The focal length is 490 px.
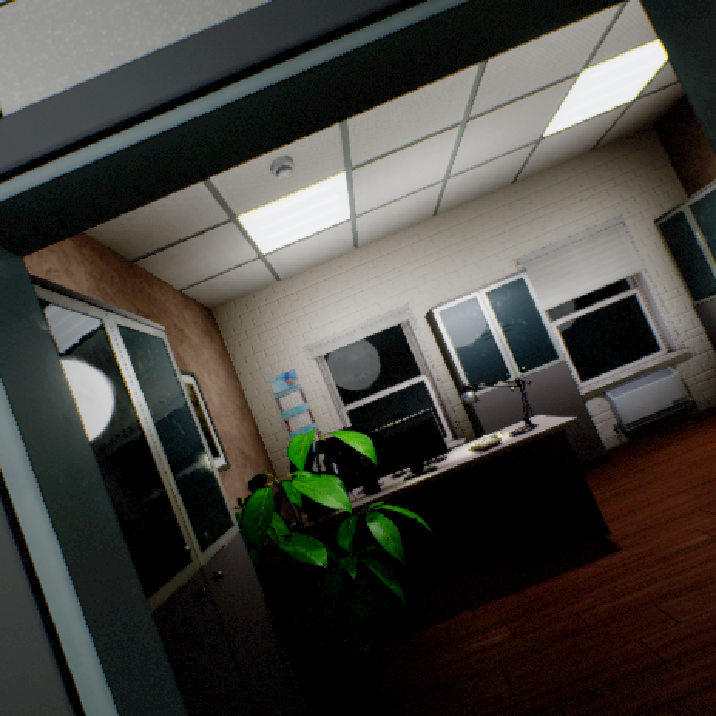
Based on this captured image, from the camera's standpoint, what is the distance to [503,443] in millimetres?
3493

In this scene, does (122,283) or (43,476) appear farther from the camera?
(122,283)

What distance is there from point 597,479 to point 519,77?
3577 mm

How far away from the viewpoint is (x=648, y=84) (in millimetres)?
4838

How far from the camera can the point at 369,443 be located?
285cm

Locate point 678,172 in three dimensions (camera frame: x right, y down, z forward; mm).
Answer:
(3737, -2160, 5955)

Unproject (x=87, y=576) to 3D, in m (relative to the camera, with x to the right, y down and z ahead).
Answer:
(-0.49, 0.40, 0.87)

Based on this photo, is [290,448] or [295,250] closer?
[290,448]

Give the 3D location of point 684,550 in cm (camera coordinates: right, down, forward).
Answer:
(191, 113, 289)

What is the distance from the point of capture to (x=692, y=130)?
5550 millimetres

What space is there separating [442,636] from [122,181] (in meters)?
3.03

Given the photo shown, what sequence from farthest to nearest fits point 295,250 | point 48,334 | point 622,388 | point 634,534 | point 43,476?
1. point 622,388
2. point 295,250
3. point 634,534
4. point 48,334
5. point 43,476

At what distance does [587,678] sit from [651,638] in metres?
0.37

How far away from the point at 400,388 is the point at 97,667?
5.21 meters

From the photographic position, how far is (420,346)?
19.2 feet

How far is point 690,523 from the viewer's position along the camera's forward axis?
3.18 meters

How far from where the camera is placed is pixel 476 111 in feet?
13.0

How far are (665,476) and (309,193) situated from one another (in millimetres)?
3800

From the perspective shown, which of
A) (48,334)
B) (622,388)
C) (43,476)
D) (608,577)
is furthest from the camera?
(622,388)

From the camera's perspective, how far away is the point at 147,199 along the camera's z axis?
1086 millimetres

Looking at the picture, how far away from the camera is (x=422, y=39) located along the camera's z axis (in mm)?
961

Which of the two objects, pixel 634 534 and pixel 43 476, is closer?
pixel 43 476

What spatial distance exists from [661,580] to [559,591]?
0.56 meters
